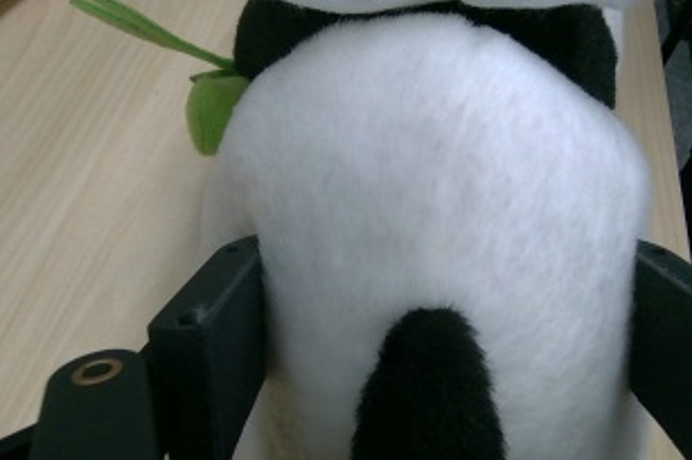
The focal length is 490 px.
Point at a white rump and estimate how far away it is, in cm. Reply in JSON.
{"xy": [436, 188], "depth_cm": 7.3}
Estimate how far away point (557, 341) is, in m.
0.07
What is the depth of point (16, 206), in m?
0.21
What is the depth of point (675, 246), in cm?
23.9
